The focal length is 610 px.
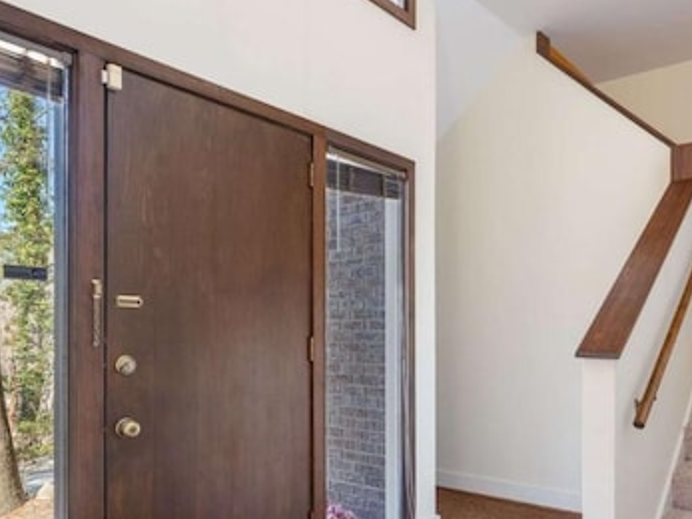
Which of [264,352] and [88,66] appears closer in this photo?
[88,66]

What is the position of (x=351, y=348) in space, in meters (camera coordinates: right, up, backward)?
(0.04, -0.44, -2.98)

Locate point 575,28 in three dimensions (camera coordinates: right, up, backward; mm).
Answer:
(1486, 1474, -3913)

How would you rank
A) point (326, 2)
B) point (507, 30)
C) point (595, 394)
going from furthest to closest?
point (507, 30) → point (326, 2) → point (595, 394)

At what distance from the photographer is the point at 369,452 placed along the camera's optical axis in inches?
118

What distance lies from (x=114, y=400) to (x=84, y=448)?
169 millimetres

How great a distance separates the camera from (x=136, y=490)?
211 centimetres

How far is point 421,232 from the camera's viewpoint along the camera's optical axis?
10.9 feet

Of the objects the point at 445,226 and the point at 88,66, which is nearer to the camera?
the point at 88,66

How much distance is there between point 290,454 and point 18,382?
1047 mm

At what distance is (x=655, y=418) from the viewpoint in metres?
2.29

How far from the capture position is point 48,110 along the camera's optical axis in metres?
2.13

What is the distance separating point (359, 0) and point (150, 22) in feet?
3.83

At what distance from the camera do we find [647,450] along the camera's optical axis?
220 cm

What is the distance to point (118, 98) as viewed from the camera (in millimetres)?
2210

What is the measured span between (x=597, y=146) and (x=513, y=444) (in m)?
1.97

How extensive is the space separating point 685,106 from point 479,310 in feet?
6.71

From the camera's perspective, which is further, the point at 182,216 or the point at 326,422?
the point at 326,422

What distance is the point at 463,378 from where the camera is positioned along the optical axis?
13.7ft

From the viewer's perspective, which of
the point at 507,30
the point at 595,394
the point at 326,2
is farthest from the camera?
the point at 507,30

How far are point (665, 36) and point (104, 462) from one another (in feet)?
13.1

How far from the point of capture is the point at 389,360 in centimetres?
315

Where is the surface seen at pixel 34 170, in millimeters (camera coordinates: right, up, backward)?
(-934, 259, -2089)
